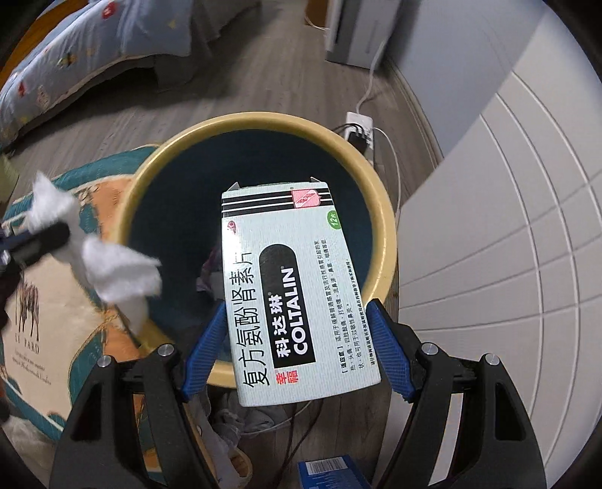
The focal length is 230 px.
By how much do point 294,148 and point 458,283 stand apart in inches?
10.40

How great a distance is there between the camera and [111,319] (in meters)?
0.15

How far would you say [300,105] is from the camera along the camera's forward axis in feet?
1.95

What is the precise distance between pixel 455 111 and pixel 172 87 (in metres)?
0.92

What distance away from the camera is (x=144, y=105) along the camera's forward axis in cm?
57.6

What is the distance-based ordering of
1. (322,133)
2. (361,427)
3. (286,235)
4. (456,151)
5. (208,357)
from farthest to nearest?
(361,427)
(456,151)
(322,133)
(286,235)
(208,357)

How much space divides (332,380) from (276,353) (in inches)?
1.11

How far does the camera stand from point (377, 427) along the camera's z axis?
13.02 inches

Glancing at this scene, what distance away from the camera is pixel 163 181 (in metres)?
0.20

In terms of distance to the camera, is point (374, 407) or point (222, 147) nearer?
point (222, 147)

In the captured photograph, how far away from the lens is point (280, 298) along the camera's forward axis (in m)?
0.11

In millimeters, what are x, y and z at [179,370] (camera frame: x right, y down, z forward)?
(-42, 43, 65)

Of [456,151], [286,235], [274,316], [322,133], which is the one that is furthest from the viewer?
[456,151]

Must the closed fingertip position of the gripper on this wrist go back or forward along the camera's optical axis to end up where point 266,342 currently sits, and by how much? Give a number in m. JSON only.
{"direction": "back", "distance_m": 0.032}

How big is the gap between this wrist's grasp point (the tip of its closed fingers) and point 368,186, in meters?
0.13

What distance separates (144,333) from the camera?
13.4 cm

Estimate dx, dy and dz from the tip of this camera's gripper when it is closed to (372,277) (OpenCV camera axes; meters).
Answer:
(0.054, -0.013, 0.037)

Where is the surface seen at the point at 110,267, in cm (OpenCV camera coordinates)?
(-10.7, 1.2, 9.9)

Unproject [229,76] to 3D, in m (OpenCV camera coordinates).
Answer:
(-0.247, -0.614, 0.642)

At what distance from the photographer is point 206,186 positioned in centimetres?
26.1

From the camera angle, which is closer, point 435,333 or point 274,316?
point 274,316

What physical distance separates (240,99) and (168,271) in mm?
600

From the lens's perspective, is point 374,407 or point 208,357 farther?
point 374,407

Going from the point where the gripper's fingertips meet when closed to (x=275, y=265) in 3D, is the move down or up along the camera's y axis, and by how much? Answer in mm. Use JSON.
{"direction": "up", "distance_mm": 27}

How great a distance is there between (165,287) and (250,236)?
0.15 metres

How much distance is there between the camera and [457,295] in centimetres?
24.9

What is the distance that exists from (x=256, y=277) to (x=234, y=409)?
0.33 meters
